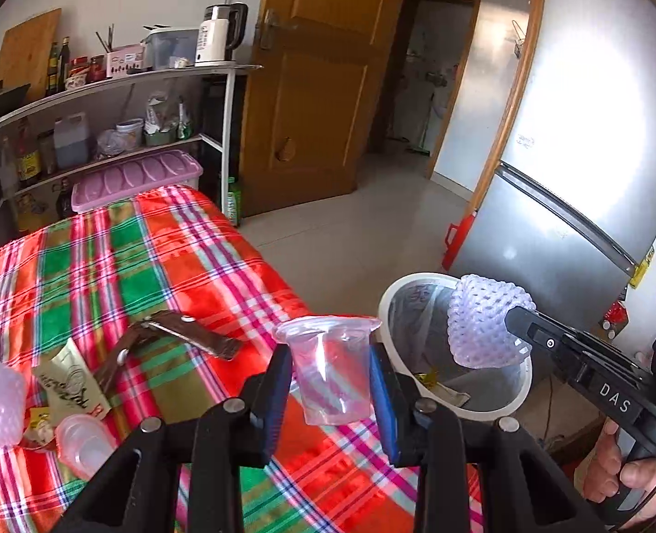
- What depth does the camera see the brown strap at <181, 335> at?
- 0.196 m
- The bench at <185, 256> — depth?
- 0.282 m
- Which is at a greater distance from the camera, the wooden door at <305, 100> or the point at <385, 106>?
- the point at <385, 106>
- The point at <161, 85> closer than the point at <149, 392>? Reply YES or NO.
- NO
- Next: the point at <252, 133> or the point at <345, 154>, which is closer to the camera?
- the point at <252, 133>
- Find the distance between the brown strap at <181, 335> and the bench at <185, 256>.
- 0.114 m
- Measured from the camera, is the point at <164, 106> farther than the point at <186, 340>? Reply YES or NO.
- YES
